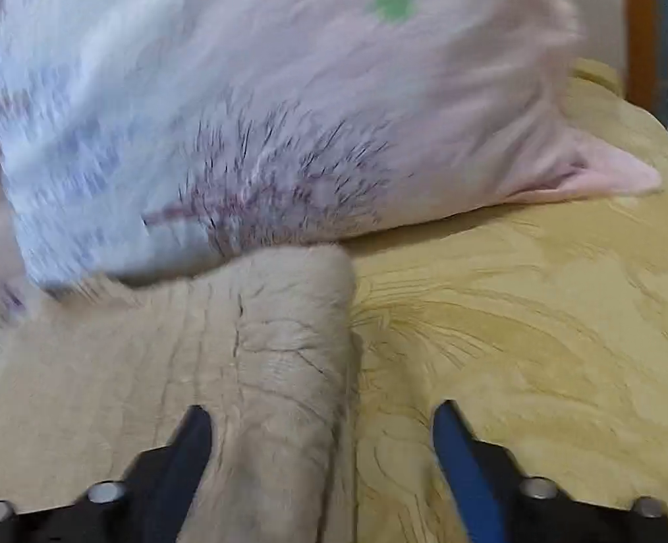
How far do you reckon the spot at pixel x=170, y=19 is from the spot at pixel x=545, y=302, in centimeters?
23.8 centimeters

How far is the spot at pixel x=253, y=238 from the spot at pixel x=482, y=199, in centimeters?
13.3 centimeters

How far away from the viewer does the spot at pixel x=380, y=449 sit, in centimeters?
15.4 centimeters

the spot at pixel x=482, y=199 vs the spot at pixel x=363, y=366, which is further away
The spot at pixel x=482, y=199

